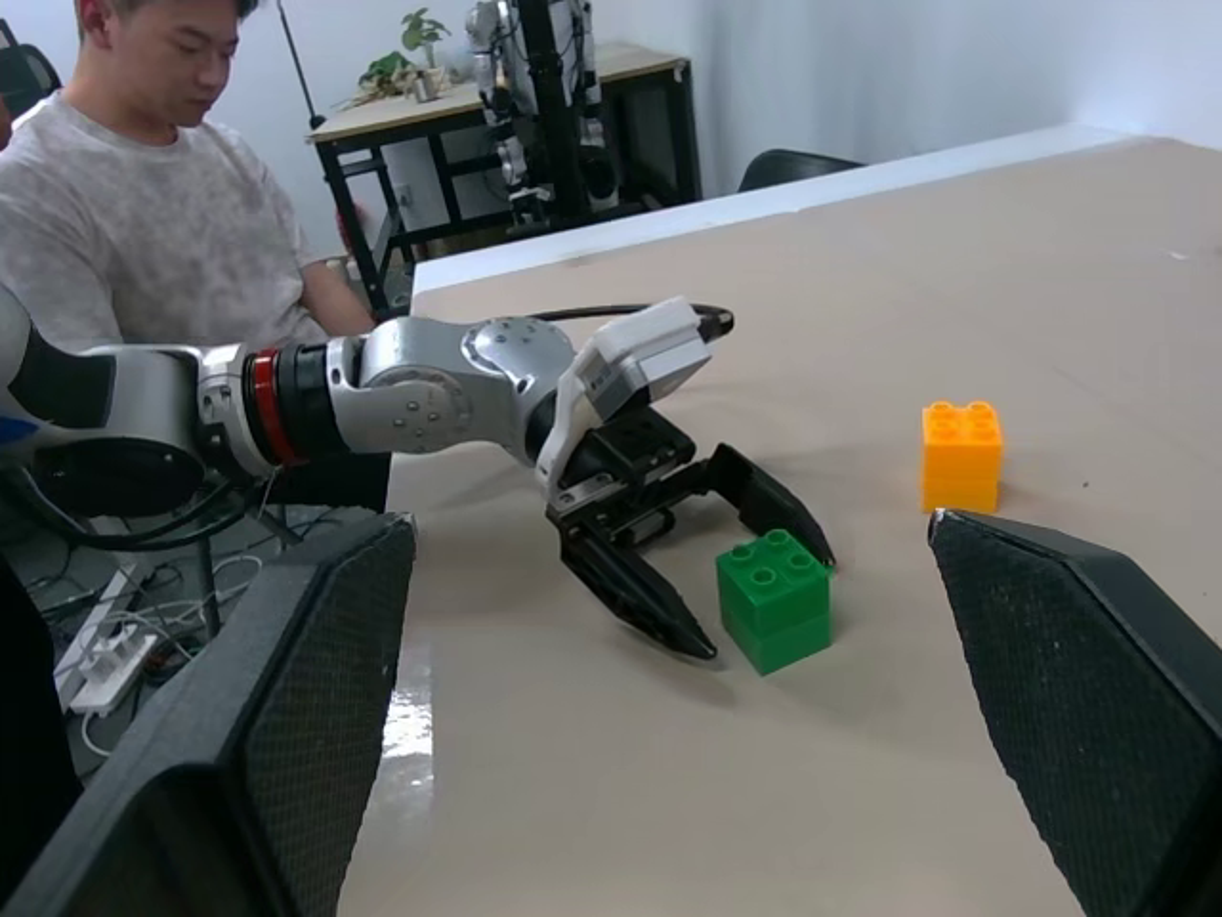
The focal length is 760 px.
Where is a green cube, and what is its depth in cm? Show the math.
Location: (774, 587)
Edge pixels: (752, 542), (803, 658)
Apparent size = √((803 - 752)² + (658 - 542)²) = 127 px
Physical size ≈ 4.6 cm
Distance from the camera = focal length × physical size / apparent size = 760 × 4.6 / 127 = 27.5 cm
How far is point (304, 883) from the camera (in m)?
0.065
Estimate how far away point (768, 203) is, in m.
0.798
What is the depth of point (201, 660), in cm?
6.4
